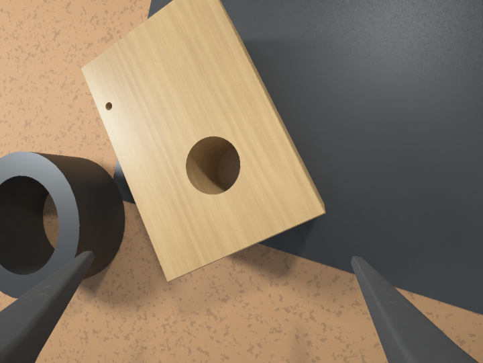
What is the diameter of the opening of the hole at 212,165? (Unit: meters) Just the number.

0.031

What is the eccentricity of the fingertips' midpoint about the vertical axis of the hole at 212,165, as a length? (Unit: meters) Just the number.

0.043

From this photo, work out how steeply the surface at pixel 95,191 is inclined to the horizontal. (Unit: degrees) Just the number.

90

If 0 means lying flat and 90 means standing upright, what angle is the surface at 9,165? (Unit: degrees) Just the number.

0

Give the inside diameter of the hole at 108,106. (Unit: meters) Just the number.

0.005

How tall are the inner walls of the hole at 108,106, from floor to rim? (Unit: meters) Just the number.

0.004

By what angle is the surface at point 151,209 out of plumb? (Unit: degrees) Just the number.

90

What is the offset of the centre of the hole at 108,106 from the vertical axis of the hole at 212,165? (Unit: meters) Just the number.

0.075

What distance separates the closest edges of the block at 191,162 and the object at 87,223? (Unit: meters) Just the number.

0.060

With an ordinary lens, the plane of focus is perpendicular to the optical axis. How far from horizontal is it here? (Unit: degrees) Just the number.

16

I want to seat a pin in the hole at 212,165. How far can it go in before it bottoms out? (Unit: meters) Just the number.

0.048

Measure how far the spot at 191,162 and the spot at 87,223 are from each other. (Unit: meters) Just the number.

0.106

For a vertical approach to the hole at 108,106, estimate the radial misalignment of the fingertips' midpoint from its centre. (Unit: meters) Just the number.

0.112

